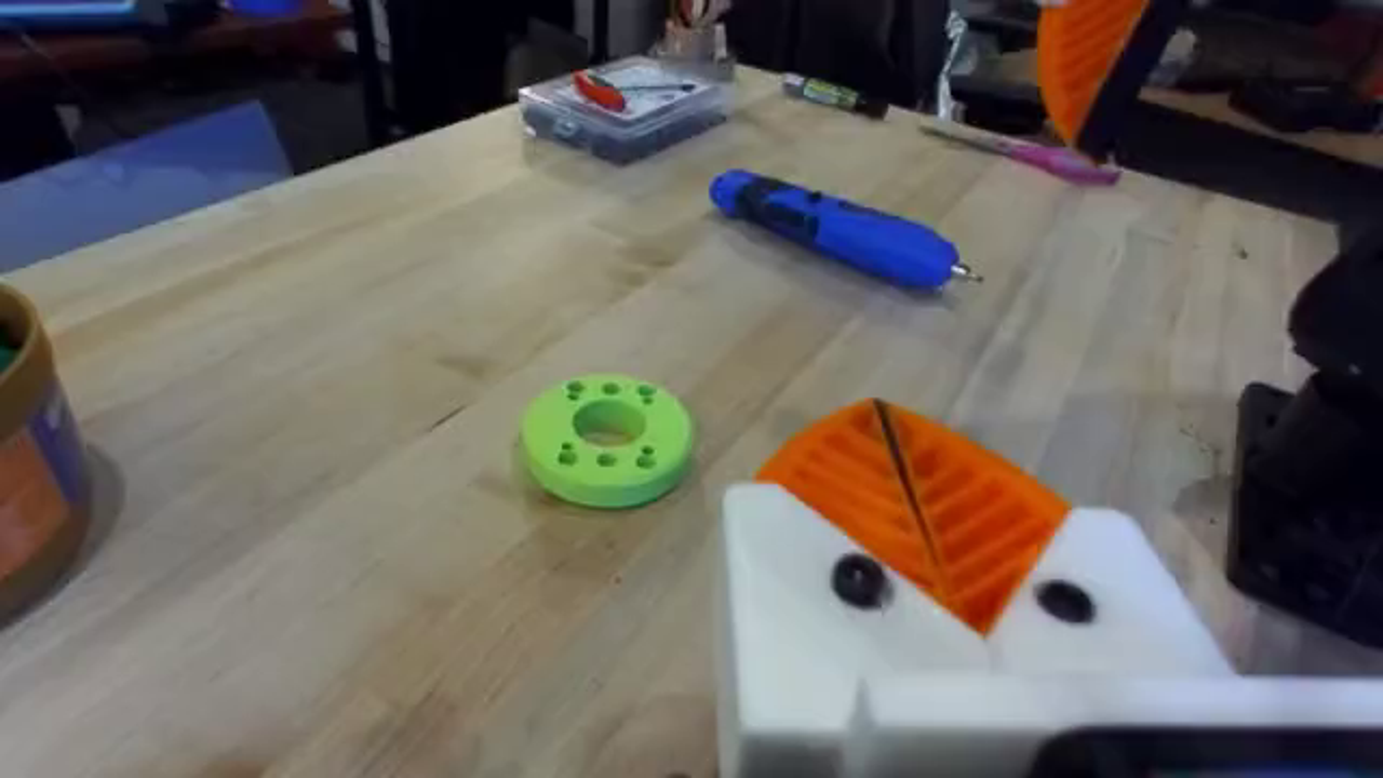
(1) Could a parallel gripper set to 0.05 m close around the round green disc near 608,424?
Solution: no
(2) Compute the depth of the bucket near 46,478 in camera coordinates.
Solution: 30.2 cm
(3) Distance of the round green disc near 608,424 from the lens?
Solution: 42.9 cm
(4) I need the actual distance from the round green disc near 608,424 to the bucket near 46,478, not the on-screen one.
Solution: 24.1 cm
